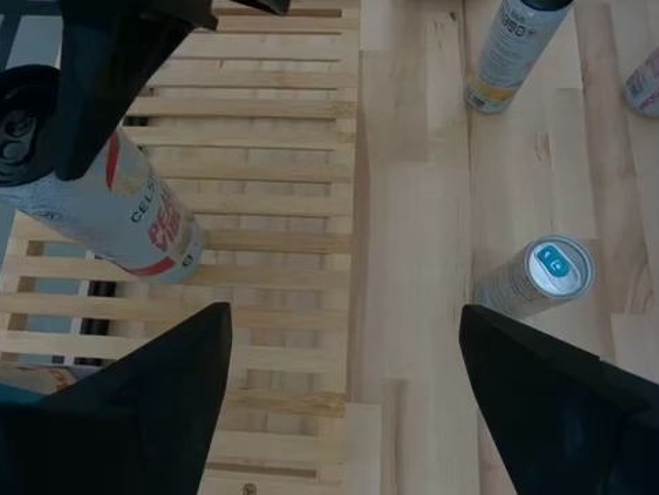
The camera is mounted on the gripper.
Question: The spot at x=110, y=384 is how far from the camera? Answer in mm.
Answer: Roughly 63 mm from the viewpoint.

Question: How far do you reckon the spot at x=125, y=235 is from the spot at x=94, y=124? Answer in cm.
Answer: Looks like 8.4 cm.

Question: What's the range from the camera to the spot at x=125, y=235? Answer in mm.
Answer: Looks like 222 mm.

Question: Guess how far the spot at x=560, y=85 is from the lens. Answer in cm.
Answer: It's 54.3 cm away.

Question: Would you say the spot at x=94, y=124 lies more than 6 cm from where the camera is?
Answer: yes

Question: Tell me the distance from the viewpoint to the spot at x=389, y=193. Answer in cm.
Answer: Roughly 50.6 cm from the viewpoint.

